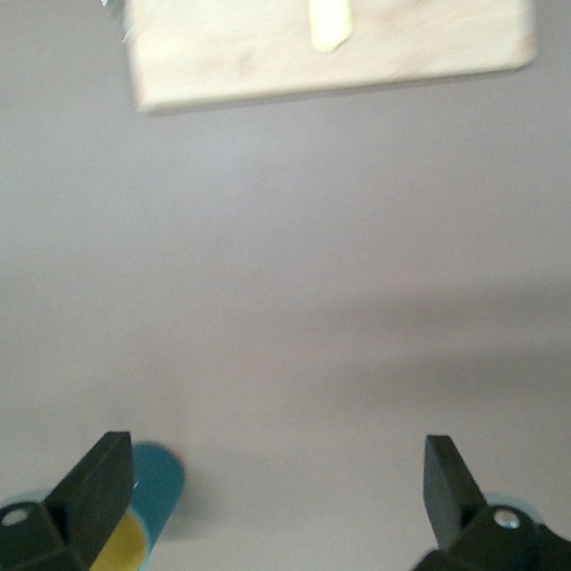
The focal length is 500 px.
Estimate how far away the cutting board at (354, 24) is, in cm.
43.3
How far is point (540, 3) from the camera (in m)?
0.416
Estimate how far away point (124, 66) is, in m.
0.447
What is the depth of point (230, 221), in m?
0.458
